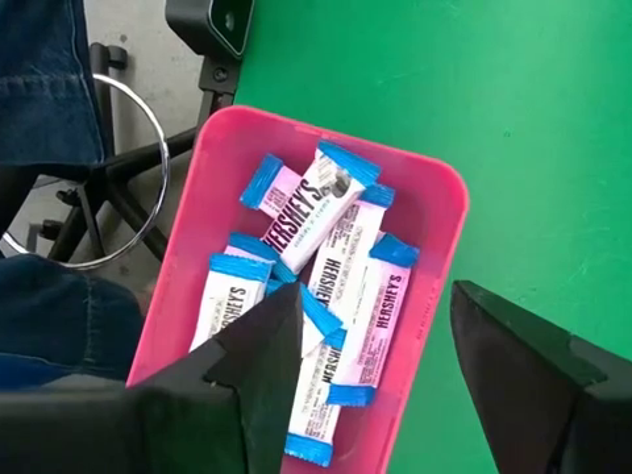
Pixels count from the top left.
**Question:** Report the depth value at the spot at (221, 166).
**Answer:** 8.6 inches

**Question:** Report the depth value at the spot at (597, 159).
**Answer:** 9.3 inches

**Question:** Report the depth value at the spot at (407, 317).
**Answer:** 9.4 inches

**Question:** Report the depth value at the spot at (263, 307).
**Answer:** 3.5 inches

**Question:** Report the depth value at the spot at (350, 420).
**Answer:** 9.9 inches

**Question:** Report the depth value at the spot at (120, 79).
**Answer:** 47.0 inches

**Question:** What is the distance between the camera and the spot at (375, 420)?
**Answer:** 9.3 inches

